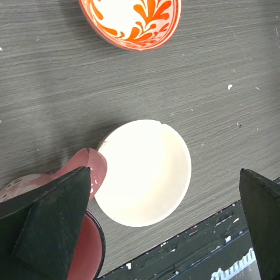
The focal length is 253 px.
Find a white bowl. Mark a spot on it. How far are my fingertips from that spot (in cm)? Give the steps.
Where the fingertips would meet: pixel (164, 171), depth ~ 14.9 cm
White bowl: pixel (143, 172), depth ~ 32.5 cm
Forward = object depth - fingertip depth = 32.5 - 14.9 = 17.6 cm
Right of the fingertips ~ -2.9 cm
Down from the fingertips ~ 2.2 cm
Total distance = sqrt(forward**2 + right**2 + down**2) = sqrt(17.6**2 + (-2.9)**2 + 2.2**2) = 18.0 cm
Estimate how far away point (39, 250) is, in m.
0.090
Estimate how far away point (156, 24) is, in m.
0.297
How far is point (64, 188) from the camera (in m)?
0.112
